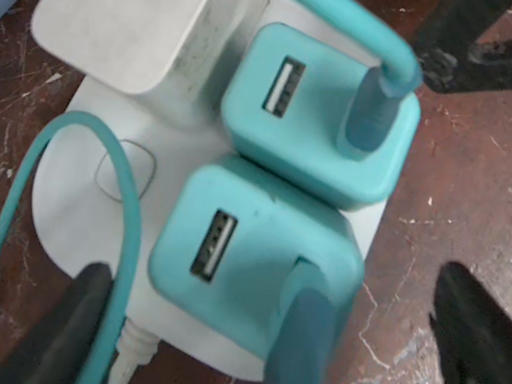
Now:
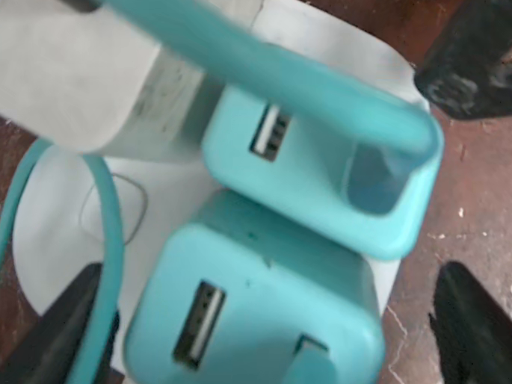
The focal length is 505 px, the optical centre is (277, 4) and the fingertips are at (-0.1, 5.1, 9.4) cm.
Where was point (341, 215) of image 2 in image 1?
[334, 163]
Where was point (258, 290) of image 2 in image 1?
[264, 219]
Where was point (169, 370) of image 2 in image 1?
[187, 282]
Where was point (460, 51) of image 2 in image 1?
[445, 26]
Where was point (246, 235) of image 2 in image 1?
[254, 177]
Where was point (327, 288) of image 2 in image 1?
[320, 221]
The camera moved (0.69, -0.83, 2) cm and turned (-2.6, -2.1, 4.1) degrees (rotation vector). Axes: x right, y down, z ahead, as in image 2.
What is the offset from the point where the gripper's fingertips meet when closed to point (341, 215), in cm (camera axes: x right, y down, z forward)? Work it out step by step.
In image 1: (334, 163)
Lens distortion: small
Without the rotation = (334, 163) rotated by (2.6, 2.1, -4.1) degrees = (362, 134)
Shift in y = 134 - 215 = -81 px
Pixels from centre = 134 - 4 = 130 px
Depth = (focal length * move down - pixels from centre * move ahead) / shift = (505 * (-0.83) - 130 * 2) / (-81) = (-419.15 - 260) / (-81) = -679.15 / (-81) = 8.4 cm
Right of the camera: about 1.1 cm
Down from the camera: about 3.3 cm
Offset = (right, down, depth) - fingertips = (1.1, 3.3, 8.4) - (-0.1, 5.1, 9.4) = (1.2, -1.8, -1.0) cm
Would the fingertips close on that exact spot? no
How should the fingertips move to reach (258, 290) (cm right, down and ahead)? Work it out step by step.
In image 1: (264, 219)
Lens distortion: small
Without the rotation = (264, 219) rotated by (2.6, 2.1, -4.1) degrees = (297, 192)
Shift in y = 192 - 290 = -98 px
Pixels from centre = 192 - 4 = 188 px
Depth = (focal length * move down - pixels from centre * move ahead) / shift = (505 * (-0.83) - 188 * 2) / (-98) = (-419.15 - 376) / (-98) = -795.15 / (-98) = 8.1 cm
Right of the camera: about -0.3 cm
Down from the camera: about 4.3 cm
Offset = (right, down, depth) - fingertips = (-0.3, 4.3, 8.1) - (-0.1, 5.1, 9.4) = (-0.2, -0.8, -1.3) cm
Would the fingertips close on that exact spot? maybe
